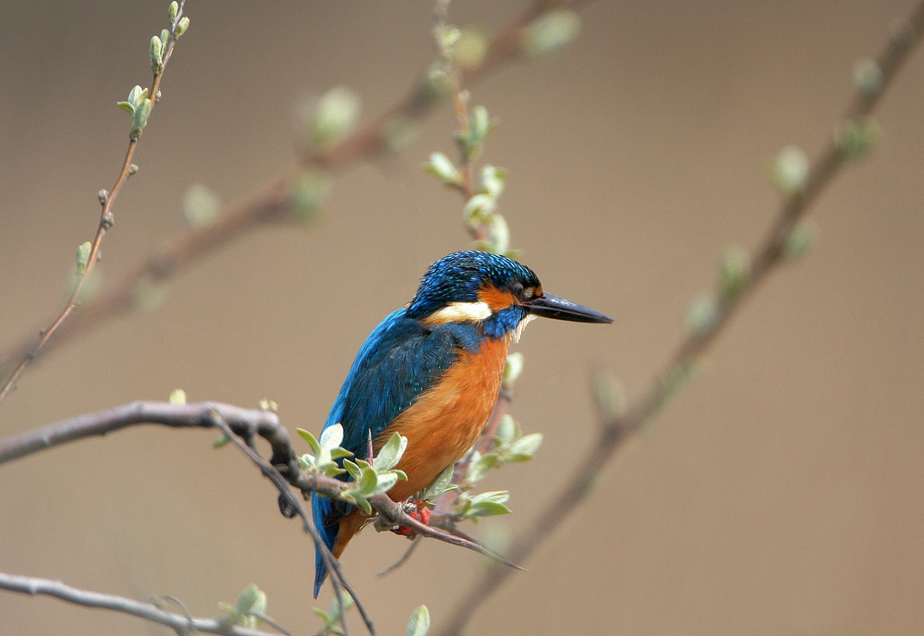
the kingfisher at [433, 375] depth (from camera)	44.8 centimeters.
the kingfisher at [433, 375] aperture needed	5.3 centimeters.
